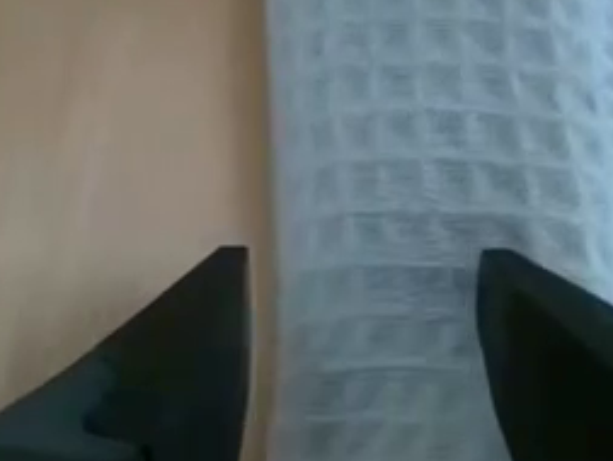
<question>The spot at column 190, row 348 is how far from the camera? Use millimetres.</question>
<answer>Roughly 83 mm</answer>
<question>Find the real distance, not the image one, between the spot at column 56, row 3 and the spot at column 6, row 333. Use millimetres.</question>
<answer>Roughly 54 mm</answer>
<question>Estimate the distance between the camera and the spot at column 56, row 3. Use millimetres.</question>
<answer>Roughly 127 mm</answer>
